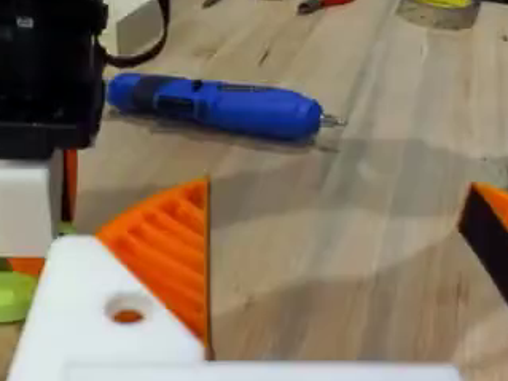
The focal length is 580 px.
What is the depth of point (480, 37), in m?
0.761
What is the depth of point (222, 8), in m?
0.840
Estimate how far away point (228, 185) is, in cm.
47.6
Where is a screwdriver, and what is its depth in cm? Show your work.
Position in the image: (244, 109)
Endpoints: (222, 130), (229, 84)
Apparent size = √((229 − 222)² + (130 − 84)²) = 47 px
Actual size ≈ 4.2 cm
Distance = focal length × actual size ÷ apparent size = 580 × 4.2 ÷ 47 = 51.8 cm
